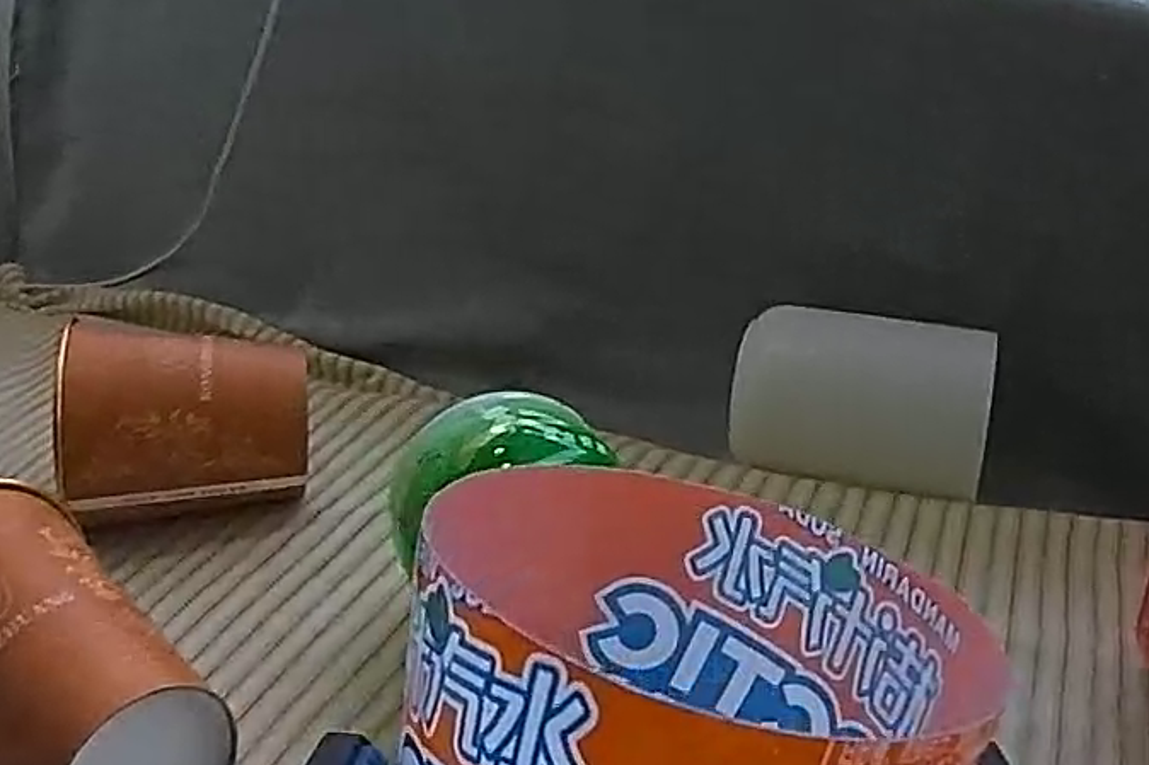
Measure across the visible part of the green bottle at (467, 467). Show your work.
Real size ≈ 5.5 cm
Endpoints: (389, 508), (574, 412)
Apparent size = sqrt((574 - 389)^2 + (508 - 412)^2) = 208 px
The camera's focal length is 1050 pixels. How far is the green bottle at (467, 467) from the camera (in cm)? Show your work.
Distance from the camera = focal length * real size / apparent size = 1050 * 5.5 / 208 = 27.8 cm
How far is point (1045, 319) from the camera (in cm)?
38.5
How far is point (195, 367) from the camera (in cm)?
31.2
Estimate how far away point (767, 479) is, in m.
0.38
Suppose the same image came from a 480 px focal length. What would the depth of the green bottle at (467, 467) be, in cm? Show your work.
Distance from the camera = focal length * real size / apparent size = 480 * 5.5 / 208 = 12.7 cm
